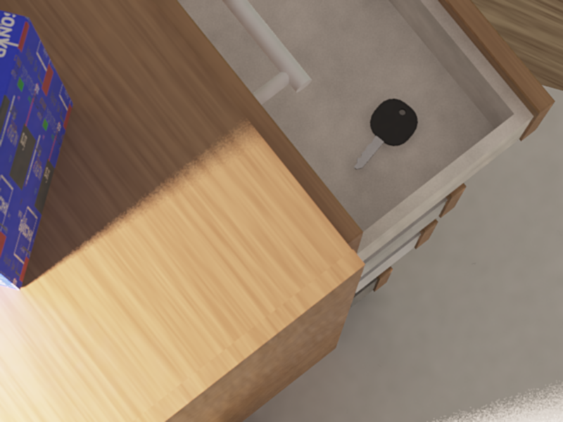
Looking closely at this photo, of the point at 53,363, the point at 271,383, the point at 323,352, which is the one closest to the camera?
the point at 53,363

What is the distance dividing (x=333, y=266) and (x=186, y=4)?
0.28 m

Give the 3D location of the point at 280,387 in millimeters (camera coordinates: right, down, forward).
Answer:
(-1, 130, 1296)

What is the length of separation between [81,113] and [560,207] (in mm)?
572

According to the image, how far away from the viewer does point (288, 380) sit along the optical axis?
4.247 feet

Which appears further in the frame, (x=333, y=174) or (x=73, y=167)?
(x=333, y=174)

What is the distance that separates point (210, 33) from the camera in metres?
1.10

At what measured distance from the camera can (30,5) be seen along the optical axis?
911 millimetres

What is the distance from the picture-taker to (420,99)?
1.09 meters

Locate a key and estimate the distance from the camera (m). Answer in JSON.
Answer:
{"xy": [389, 127], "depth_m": 1.083}

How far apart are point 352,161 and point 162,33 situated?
0.21m

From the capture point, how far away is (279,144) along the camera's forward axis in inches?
35.87

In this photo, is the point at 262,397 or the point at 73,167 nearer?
the point at 73,167

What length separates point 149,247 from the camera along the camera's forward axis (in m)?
0.89

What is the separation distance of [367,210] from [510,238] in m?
0.32

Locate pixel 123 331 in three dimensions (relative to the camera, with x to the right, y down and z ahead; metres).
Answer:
(-0.080, 0.061, 0.883)

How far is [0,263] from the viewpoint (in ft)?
2.68

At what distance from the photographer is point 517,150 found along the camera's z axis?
1.38 metres
